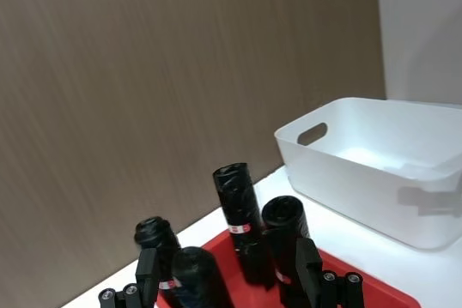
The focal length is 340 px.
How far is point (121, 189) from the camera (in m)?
0.545
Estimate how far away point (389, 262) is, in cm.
42.8
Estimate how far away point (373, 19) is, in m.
0.804
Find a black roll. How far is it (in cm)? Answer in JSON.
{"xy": [201, 290], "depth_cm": 27.8}
